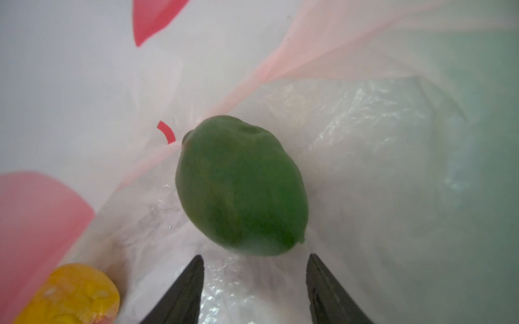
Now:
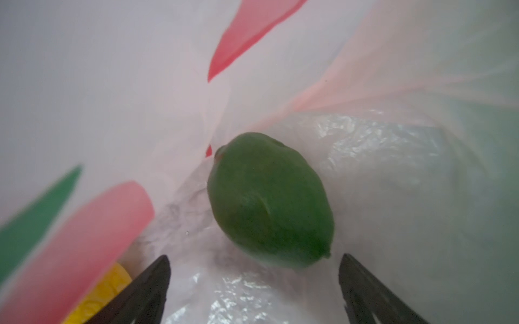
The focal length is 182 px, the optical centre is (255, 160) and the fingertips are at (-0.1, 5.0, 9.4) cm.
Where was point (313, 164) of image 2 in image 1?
[288, 138]
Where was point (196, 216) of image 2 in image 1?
[175, 212]
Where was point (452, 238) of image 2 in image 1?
[434, 200]
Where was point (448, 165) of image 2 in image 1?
[426, 121]
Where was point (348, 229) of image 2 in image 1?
[328, 205]
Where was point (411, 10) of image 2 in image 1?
out of view
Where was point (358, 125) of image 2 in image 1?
[329, 89]
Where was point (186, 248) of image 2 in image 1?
[167, 246]
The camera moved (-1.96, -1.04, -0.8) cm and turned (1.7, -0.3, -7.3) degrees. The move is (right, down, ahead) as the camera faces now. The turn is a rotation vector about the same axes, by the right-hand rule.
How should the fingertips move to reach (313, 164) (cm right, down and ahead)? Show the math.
Same point in image 1: (288, 138)
Lens distortion: small
Corrected for the turn = (288, 138) rotated by (-1.7, 0.3, 7.3) degrees = (291, 148)
Disparity in x = 291 − 313 = -22 px
Pixels from centre = 291 − 255 = 36 px
Depth = (focal length × move right − pixels from centre × move ahead) ÷ disparity = (182 × (-1.96) − 36 × (-0.8)) ÷ (-22) = (-356.72 − (-28.8)) ÷ (-22) = -327.92 ÷ (-22) = 14.9 cm
Right of the camera = (x − centre x) × depth ÷ focal length = (313 − 255) × 14.9 ÷ 182 = 4.7 cm
Down from the camera = (y − centre y) × depth ÷ focal length = (164 − 160) × 14.9 ÷ 182 = 0.3 cm
From the fingertips = (right, down, depth) − fingertips = (4.7, 0.3, 14.9) − (-0.1, 5.0, 9.4) = (4.8, -4.7, 5.5) cm
Between the fingers? no
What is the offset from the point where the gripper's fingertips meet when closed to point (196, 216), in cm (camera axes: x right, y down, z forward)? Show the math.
Same point in image 1: (175, 212)
Lens distortion: small
Corrected for the turn = (175, 212) rotated by (-1.7, 0.3, 7.3) degrees = (169, 207)
Disparity in x = 169 − 196 = -27 px
Pixels from centre = 169 − 255 = -86 px
Depth = (focal length × move right − pixels from centre × move ahead) ÷ disparity = (182 × (-1.96) − (-86) × (-0.8)) ÷ (-27) = (-356.72 − 68.8) ÷ (-27) = -425.52 ÷ (-27) = 15.8 cm
Right of the camera ≈ -5.1 cm
Down from the camera ≈ 4.6 cm
From the fingertips = (right, down, depth) − fingertips = (-5.1, 4.6, 15.8) − (-0.1, 5.0, 9.4) = (-5.0, -0.4, 6.4) cm
Between the fingers? no
